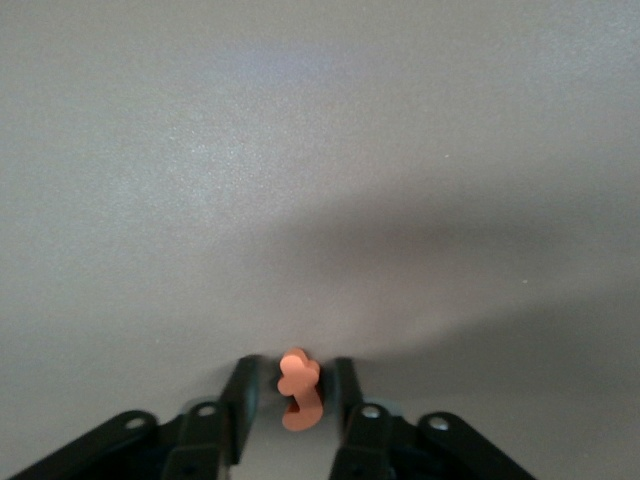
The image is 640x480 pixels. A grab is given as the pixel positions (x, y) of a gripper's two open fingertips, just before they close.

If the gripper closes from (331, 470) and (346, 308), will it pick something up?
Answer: No

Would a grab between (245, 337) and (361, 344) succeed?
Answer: No

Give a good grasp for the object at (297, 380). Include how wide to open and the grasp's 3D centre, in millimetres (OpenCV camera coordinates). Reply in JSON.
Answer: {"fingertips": [[256, 390], [349, 380]], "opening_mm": 39, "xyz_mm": [-8, 59, 157]}

